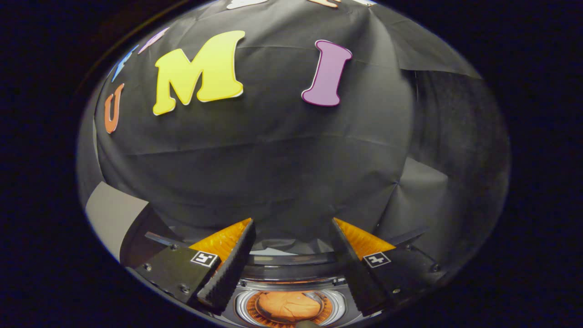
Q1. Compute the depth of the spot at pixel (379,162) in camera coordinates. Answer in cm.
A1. Roughly 47.9 centimetres.

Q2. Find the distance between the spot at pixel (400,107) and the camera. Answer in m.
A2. Close to 0.384 metres.

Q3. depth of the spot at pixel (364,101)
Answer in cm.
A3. Approximately 42.2 centimetres.

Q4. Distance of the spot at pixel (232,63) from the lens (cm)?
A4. About 29.5 centimetres from the camera.

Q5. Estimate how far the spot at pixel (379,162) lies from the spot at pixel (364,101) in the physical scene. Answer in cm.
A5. Approximately 25.7 centimetres.

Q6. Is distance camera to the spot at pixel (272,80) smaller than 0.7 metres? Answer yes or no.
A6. yes

